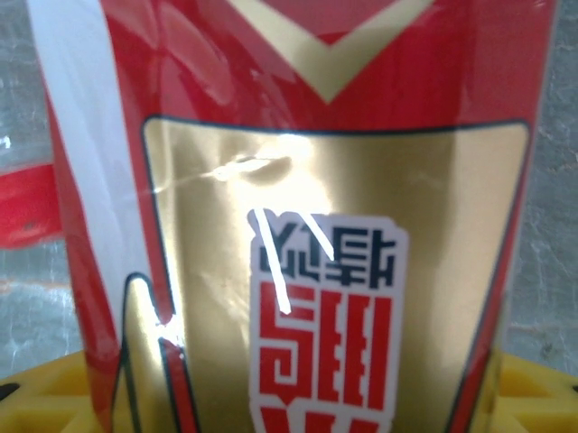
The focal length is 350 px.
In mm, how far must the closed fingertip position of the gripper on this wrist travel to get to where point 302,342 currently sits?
47

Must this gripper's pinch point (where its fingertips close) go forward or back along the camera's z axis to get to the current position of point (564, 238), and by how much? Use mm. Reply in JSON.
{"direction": "forward", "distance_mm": 40}

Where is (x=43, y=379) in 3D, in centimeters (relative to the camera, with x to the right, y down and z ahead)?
(-4.6, 3.1, 6.5)

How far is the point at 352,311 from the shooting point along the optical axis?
49 mm

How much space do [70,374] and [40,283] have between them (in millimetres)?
89

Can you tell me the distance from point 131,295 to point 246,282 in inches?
0.70

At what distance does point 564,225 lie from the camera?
5.24 inches

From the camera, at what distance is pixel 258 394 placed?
0.050m

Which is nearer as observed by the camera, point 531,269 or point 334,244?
point 334,244

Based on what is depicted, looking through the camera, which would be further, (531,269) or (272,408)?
(531,269)

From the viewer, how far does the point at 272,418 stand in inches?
1.98

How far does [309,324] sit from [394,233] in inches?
0.68

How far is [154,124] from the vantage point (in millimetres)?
50

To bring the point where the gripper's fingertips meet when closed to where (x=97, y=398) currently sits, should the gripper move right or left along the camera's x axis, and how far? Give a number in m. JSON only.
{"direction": "left", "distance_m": 0.032}

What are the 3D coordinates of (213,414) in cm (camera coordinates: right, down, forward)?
(-1.2, 3.0, 5.2)

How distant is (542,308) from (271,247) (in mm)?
135

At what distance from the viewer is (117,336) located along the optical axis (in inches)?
2.11

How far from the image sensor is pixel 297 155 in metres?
0.048

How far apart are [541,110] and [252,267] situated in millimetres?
136

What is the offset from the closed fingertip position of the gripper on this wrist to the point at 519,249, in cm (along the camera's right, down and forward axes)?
(8.6, -2.1, 4.0)

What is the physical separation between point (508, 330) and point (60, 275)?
175 mm

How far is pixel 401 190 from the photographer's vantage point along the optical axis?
4.8 centimetres

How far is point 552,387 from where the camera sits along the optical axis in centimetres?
6.3

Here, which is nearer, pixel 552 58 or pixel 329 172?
pixel 329 172

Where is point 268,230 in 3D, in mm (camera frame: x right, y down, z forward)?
(-3, 2, 49)
